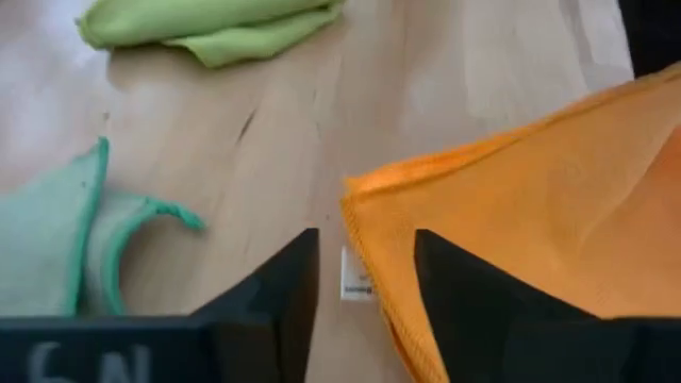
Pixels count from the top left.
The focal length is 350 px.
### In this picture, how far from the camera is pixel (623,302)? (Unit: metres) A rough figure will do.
Approx. 0.17 m

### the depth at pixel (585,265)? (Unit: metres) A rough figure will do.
Approx. 0.17 m

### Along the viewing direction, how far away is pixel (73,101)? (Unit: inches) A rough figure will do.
Approx. 9 in

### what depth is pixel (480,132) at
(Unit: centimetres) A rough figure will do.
Approx. 23 cm

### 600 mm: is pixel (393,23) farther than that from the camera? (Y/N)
N

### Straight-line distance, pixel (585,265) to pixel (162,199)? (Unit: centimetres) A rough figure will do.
Approx. 23 cm

